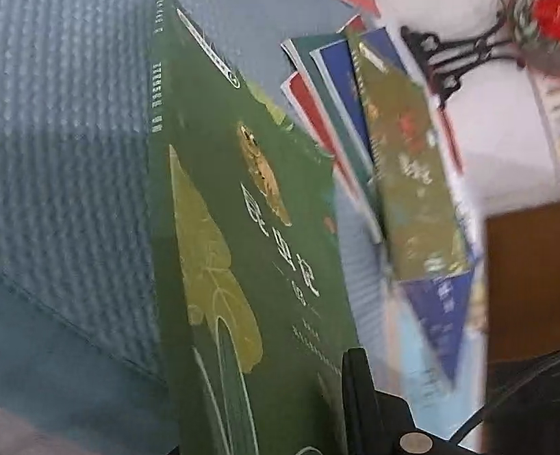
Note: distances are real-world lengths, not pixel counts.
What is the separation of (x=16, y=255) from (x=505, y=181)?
2.877 ft

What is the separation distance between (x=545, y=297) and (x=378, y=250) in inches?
19.89

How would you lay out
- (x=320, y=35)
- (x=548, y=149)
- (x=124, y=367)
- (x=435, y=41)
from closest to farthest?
(x=124, y=367) < (x=320, y=35) < (x=435, y=41) < (x=548, y=149)

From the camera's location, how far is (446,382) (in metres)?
0.391

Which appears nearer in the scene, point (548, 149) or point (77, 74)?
point (77, 74)

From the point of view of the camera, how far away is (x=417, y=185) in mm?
397

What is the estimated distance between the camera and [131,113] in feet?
0.606

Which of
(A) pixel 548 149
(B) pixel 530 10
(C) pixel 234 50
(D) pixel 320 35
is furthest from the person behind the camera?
(A) pixel 548 149

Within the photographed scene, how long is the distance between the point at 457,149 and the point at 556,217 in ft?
0.916

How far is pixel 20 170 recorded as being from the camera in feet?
0.459

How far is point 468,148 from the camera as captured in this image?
763 mm

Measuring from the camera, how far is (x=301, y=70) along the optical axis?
30.0cm

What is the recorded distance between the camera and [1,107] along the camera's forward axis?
136 millimetres

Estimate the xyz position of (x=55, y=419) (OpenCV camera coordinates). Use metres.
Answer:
(-0.085, 0.069, 0.129)

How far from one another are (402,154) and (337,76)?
0.104 metres

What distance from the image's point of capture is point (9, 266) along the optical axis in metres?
0.130

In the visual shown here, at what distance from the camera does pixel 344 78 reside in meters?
0.336

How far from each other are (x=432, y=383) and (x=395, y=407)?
0.310 m

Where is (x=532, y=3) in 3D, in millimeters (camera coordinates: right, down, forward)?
(370, -348, 487)

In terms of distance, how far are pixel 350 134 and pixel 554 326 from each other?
0.540 meters

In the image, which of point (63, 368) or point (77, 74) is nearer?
point (63, 368)

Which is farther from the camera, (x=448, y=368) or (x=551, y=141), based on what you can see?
(x=551, y=141)

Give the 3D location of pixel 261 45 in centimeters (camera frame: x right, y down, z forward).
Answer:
(-1.4, -12.7, 27.5)
